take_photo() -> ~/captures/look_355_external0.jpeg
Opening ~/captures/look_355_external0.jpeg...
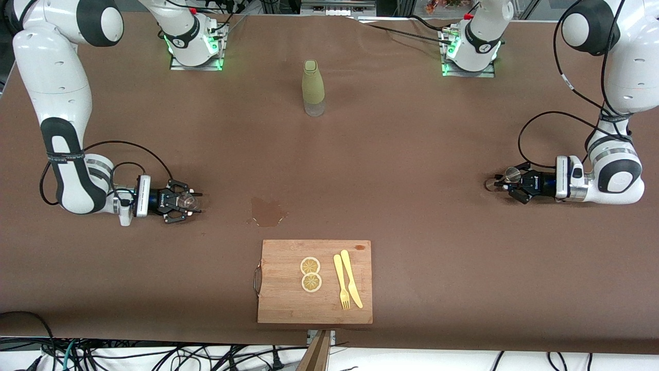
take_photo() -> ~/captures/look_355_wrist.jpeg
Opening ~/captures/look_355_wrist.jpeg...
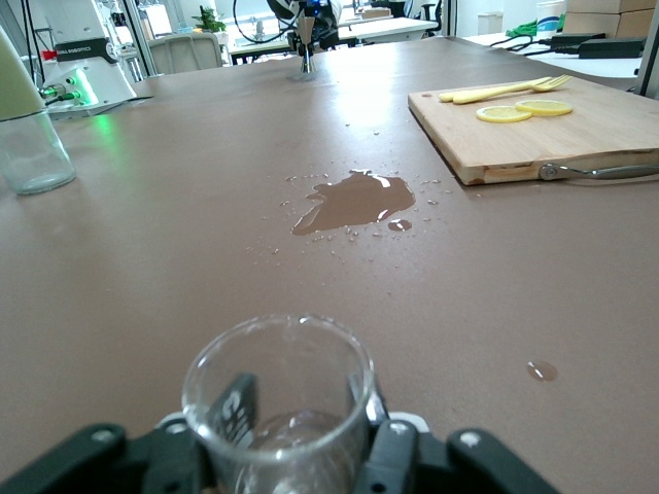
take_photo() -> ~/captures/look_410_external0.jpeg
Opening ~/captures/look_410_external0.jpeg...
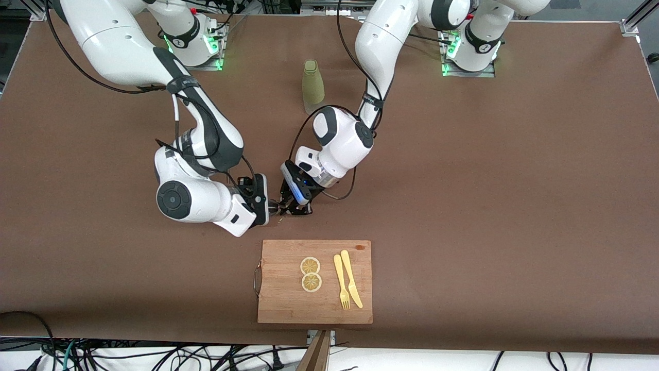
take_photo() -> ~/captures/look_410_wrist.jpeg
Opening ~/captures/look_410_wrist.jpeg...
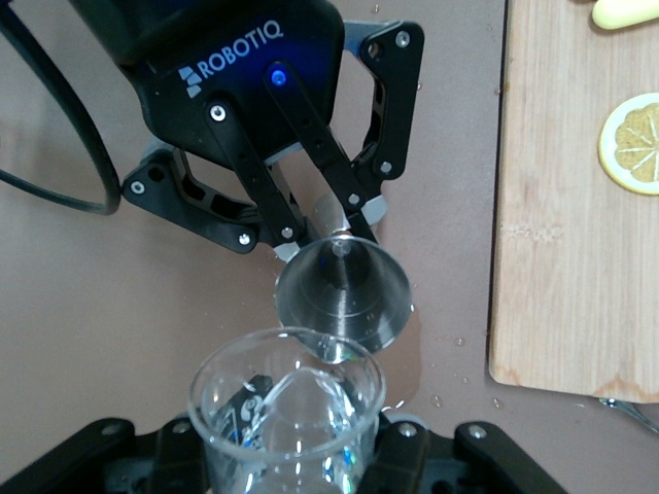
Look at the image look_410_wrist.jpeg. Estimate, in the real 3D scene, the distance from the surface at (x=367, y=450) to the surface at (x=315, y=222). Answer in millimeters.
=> 118
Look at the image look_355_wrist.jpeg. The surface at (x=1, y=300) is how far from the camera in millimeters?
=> 269
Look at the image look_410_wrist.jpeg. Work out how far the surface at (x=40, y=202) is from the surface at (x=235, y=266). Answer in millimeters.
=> 202
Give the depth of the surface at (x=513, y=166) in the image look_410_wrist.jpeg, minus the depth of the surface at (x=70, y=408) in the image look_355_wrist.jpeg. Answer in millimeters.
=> 67
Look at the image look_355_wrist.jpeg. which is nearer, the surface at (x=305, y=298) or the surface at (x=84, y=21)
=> surface at (x=305, y=298)
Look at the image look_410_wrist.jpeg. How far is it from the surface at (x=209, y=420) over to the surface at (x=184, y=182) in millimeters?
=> 93
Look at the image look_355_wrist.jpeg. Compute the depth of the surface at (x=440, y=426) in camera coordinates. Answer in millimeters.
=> 151
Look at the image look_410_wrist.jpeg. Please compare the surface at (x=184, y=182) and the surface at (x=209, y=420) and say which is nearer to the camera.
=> surface at (x=209, y=420)
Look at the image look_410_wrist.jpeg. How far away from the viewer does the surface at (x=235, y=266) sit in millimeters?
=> 303
